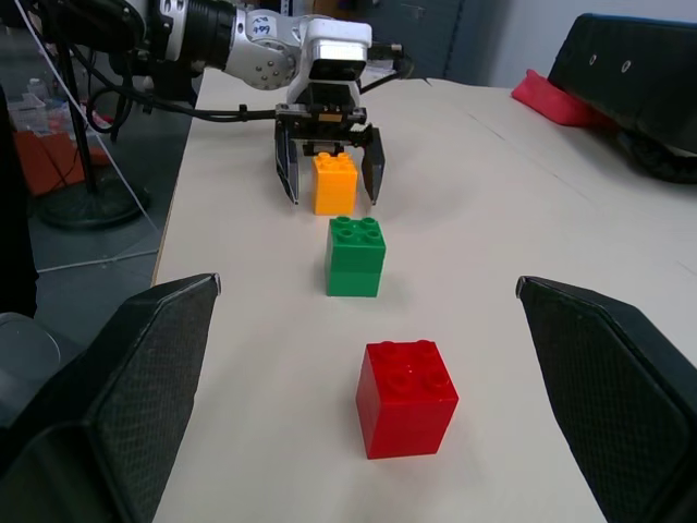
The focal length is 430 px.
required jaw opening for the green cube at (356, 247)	3.3 cm
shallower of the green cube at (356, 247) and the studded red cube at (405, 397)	the studded red cube
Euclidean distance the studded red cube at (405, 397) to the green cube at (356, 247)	10.3 cm
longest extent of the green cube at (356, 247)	4.6 cm
